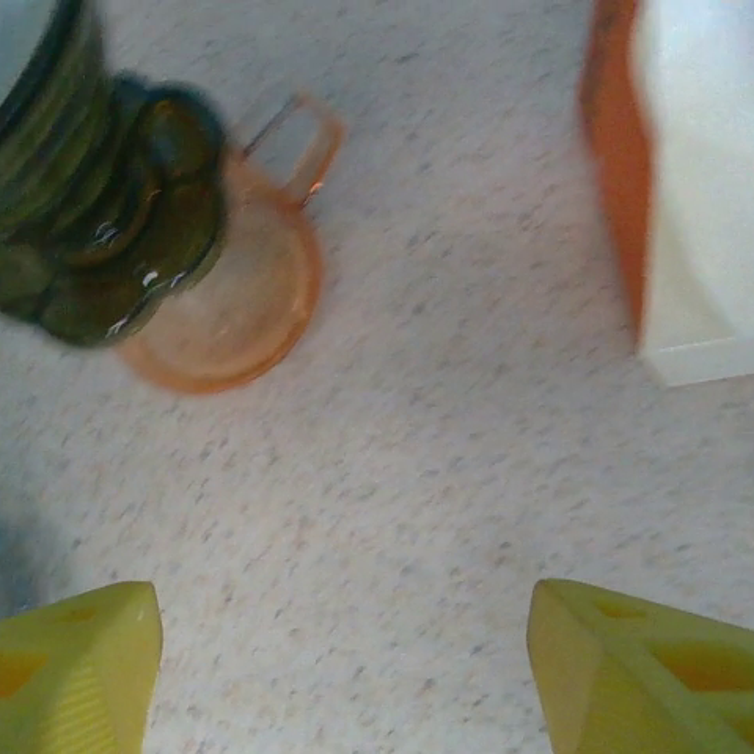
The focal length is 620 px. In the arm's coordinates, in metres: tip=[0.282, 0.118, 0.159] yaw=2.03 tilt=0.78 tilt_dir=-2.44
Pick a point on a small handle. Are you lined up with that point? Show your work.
Small handle: pixel (285, 106)
Spot straight below the gripper: (434, 584)
Error right in the image ~ -0.060 m
Error up in the image ~ 0.224 m
Image right, in the arm's axes = (cos(yaw), sin(yaw)) = (cos(2.03), sin(2.03)) = (-0.443, 0.896)
Image up, in the arm's axes = (-sin(yaw), cos(yaw)) = (-0.896, -0.443)
Move = error right * image right + error up * image up = -0.060 * (-0.443, 0.896) + 0.224 * (-0.896, -0.443) = (-0.174, -0.153) m
Target = tip + move = (0.282, 0.118) + (-0.174, -0.153) = (0.108, -0.035) m
Distance to move = sqrt((-0.174)**2 + (-0.153)**2) = 0.232 m
Lined up (within 0.02 m)? 0.232 >= 0.02, so no
